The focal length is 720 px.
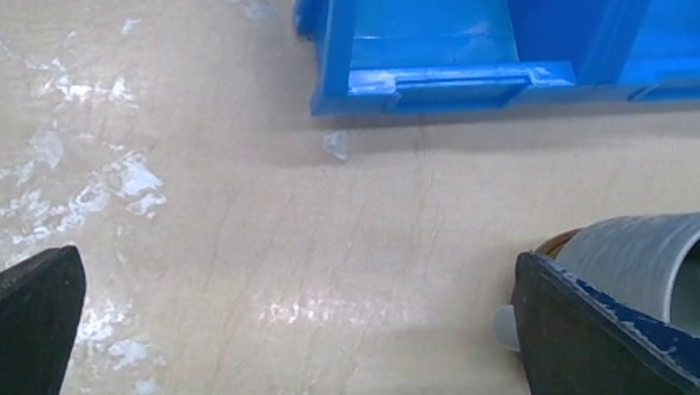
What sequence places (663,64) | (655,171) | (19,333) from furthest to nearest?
(655,171) → (663,64) → (19,333)

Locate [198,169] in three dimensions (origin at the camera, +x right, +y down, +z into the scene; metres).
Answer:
(-0.082, -0.015, 0.389)

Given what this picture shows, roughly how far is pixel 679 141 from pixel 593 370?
402 mm

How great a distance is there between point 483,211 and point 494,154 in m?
0.04

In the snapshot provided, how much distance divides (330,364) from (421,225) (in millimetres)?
91

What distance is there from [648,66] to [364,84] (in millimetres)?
166

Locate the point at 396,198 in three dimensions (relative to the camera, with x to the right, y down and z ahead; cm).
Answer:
(2.6, 0.0, 41.1)

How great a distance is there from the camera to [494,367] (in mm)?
403

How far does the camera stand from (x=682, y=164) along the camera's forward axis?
459 mm

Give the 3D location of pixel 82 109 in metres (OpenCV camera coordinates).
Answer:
(-0.144, -0.047, 0.382)

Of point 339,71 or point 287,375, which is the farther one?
point 287,375

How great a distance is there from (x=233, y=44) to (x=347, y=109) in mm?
82

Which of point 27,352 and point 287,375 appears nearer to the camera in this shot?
point 27,352

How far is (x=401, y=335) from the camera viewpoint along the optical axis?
395mm

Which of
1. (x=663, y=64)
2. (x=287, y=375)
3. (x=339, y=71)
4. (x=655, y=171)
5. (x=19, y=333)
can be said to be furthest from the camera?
(x=655, y=171)

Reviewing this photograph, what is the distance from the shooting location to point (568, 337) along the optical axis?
11.6 cm

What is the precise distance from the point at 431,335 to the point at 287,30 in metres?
0.19

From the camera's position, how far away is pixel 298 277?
0.39 metres

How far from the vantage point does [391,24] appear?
1.419 feet

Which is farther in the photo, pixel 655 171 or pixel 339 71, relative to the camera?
pixel 655 171

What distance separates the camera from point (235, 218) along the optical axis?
38.8 centimetres

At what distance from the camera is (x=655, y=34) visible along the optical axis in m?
0.47

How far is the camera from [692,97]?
1.448 feet
